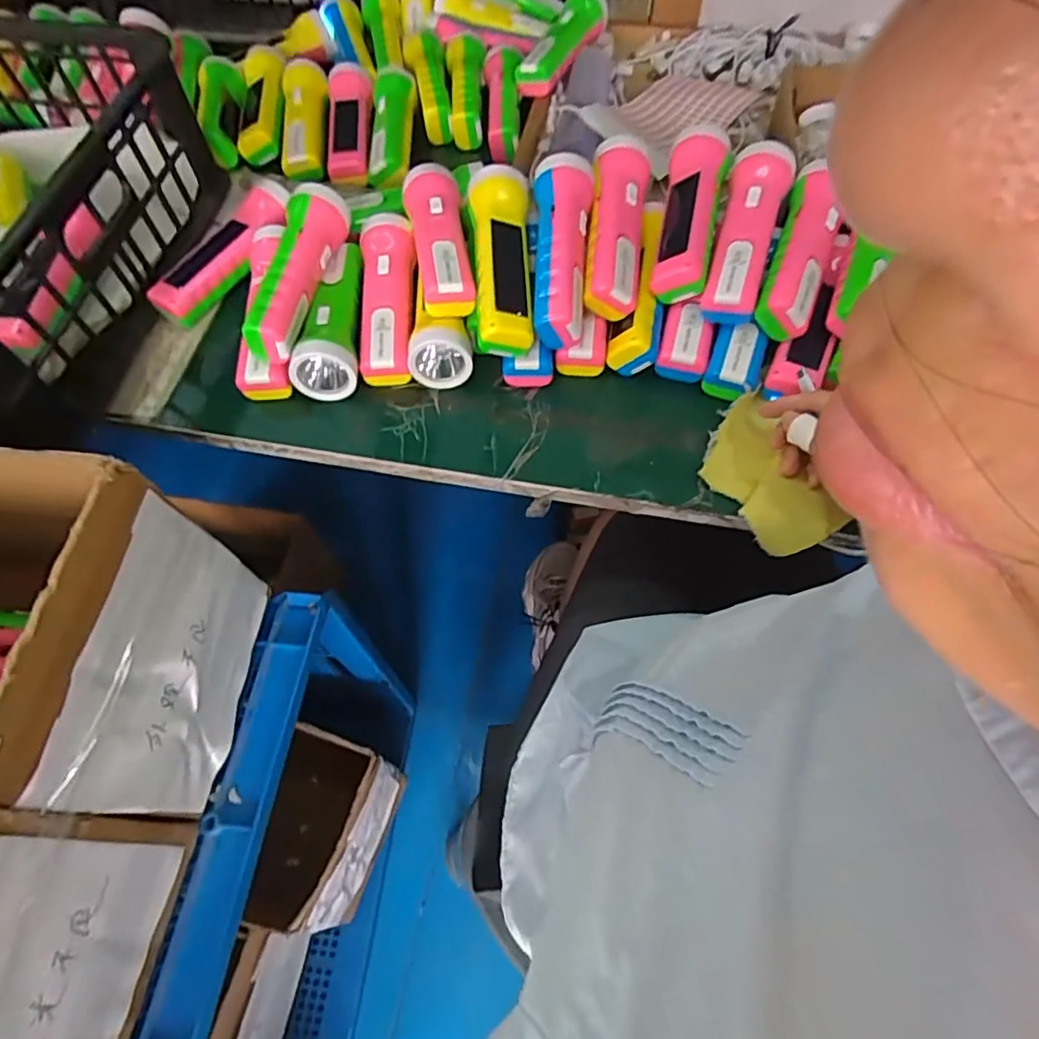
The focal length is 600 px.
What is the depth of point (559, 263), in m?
0.483
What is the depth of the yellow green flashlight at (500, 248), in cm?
50.1
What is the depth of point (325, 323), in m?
0.511
